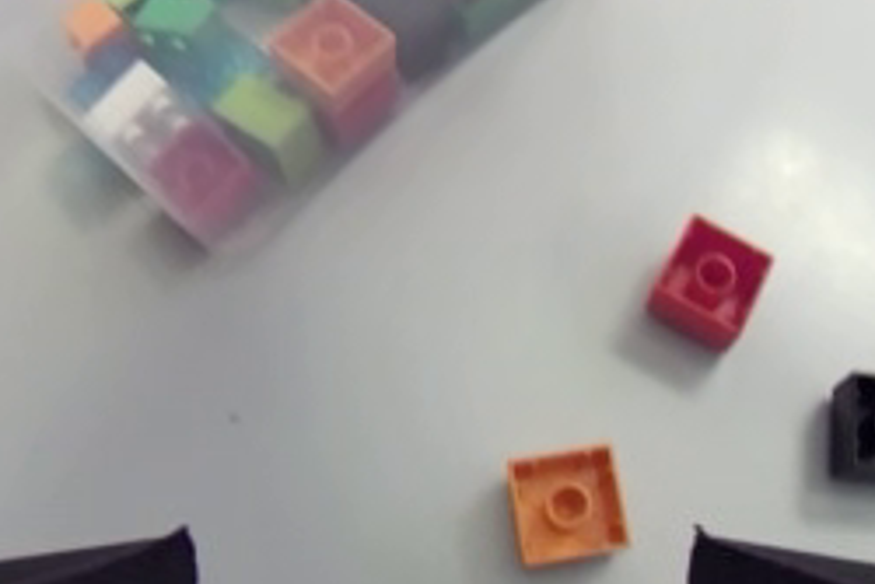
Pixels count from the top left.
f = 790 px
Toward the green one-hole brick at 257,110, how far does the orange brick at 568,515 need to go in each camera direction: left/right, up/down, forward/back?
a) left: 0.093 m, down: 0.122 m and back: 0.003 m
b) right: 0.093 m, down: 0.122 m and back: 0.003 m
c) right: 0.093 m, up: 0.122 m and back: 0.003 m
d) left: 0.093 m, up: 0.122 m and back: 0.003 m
d
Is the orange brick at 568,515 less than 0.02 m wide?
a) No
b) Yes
a
